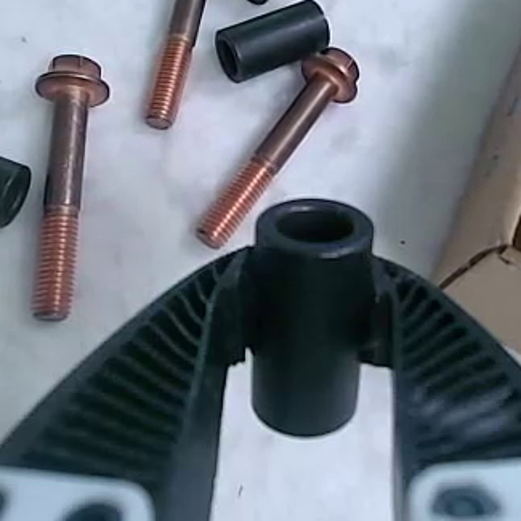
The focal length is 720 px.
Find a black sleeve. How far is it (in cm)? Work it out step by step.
Position in the image: (311, 305)
Edges: (309, 199), (314, 436)
Apparent size = √((314 - 309)² + (436 - 199)²) = 237 px
True size ≈ 4.2 cm
Distance from the camera = focal length × true size / apparent size = 720 × 4.2 / 237 = 12.8 cm
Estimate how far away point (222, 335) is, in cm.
11.4
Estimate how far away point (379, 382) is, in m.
0.207
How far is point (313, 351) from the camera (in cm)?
12.1
